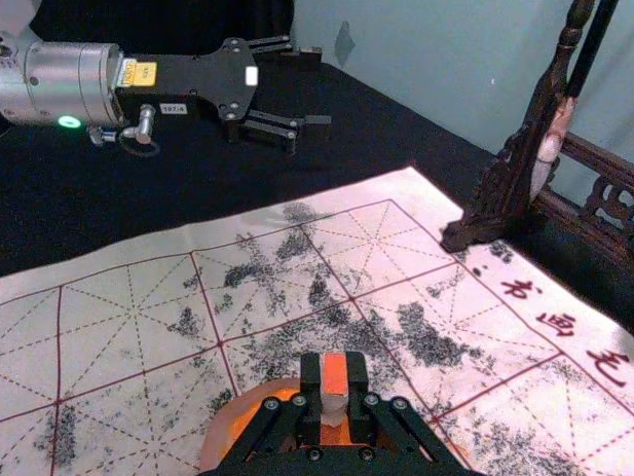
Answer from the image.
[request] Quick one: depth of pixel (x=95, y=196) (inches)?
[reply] 15.7
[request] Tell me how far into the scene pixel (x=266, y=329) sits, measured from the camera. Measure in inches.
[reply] 10.9
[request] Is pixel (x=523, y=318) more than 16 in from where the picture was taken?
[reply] No
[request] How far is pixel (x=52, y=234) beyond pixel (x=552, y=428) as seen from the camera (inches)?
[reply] 5.2
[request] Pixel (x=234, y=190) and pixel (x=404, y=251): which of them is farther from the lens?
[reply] pixel (x=234, y=190)
